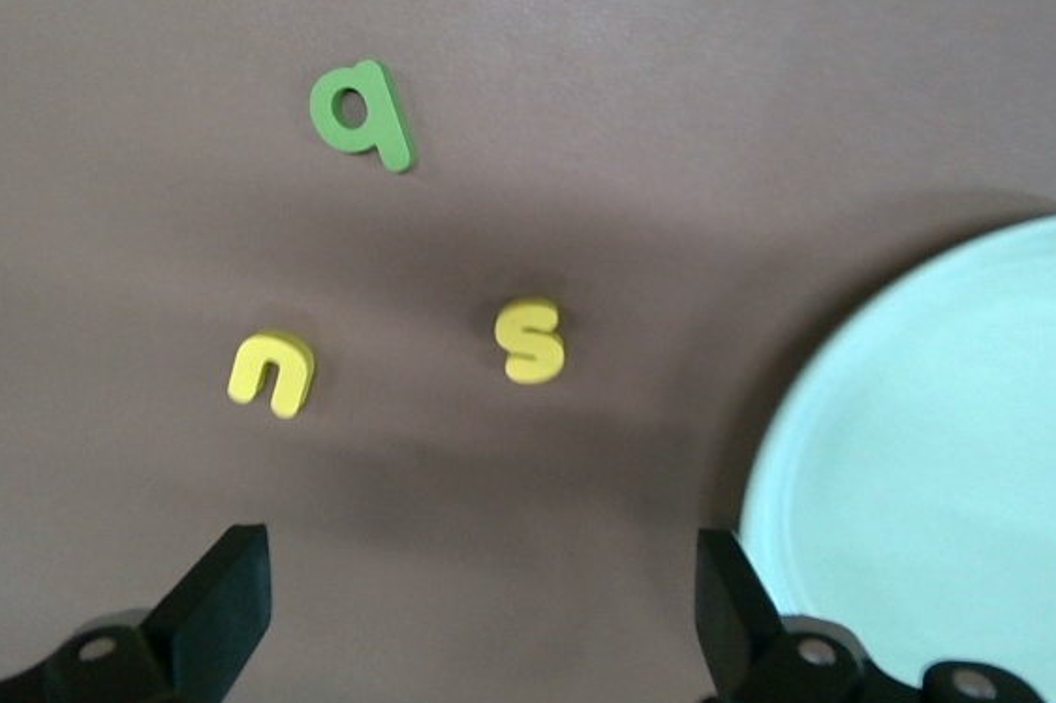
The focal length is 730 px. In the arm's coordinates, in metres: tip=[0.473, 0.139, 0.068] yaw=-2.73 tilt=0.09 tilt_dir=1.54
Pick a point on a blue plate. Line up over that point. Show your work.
Blue plate: pixel (940, 504)
Where the gripper would land: (511, 420)
Gap right in the picture ≈ 0.139 m
Gap up in the picture ≈ -0.028 m
Picture right, in the arm's axes = (cos(yaw), sin(yaw)) = (cos(-2.73), sin(-2.73)) = (-0.916, -0.400)
Picture up, in the arm's axes = (-sin(yaw), cos(yaw)) = (0.400, -0.916)
Move = gap right × picture right + gap up × picture up = 0.139 × (-0.916, -0.400) + (-0.028) × (0.400, -0.916) = (-0.139, -0.030) m
Target = tip + move = (0.473, 0.139) + (-0.139, -0.030) = (0.334, 0.109) m
Length of the move = √((-0.139)² + (-0.030)²) = 0.142 m
Lined up before moving (within 0.02 m)? 0.142 ≥ 0.02, so no
